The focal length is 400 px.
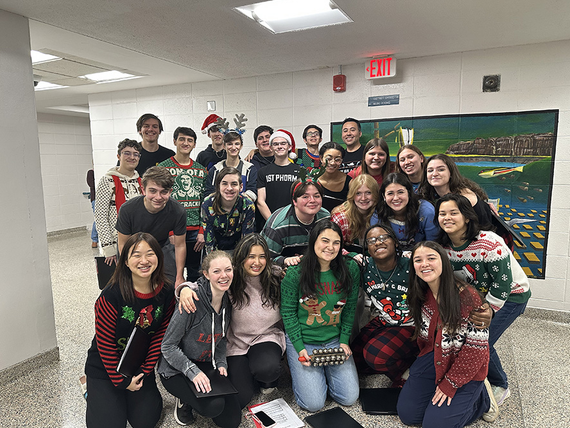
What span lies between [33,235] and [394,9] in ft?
9.63

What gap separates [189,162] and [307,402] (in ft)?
6.72

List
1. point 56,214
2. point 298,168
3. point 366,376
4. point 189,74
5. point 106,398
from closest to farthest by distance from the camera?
point 106,398
point 366,376
point 298,168
point 189,74
point 56,214

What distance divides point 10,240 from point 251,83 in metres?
3.11

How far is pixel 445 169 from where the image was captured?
253 centimetres

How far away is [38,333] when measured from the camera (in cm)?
287

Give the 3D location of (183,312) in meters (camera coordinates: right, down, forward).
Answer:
(-0.55, 0.54, 2.18)

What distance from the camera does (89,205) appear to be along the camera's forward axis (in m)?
8.77

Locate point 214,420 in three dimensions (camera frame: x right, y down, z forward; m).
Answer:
(-0.39, 1.15, 2.21)

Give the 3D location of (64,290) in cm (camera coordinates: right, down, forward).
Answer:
(-255, 89, 461)

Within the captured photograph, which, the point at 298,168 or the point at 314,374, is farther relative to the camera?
the point at 298,168

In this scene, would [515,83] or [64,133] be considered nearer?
[515,83]

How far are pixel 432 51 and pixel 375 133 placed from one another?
3.07 feet

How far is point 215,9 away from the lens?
8.70ft

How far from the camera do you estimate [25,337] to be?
2790 mm

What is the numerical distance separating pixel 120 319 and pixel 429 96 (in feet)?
11.3

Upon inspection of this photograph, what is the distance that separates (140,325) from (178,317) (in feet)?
0.67

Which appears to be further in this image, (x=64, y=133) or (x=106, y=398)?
(x=64, y=133)

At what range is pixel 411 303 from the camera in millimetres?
2303

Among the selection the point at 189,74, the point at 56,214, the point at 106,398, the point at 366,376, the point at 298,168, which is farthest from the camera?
the point at 56,214

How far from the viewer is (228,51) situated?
370 centimetres

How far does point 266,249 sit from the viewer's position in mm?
2419

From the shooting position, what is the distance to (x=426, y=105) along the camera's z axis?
4009 mm
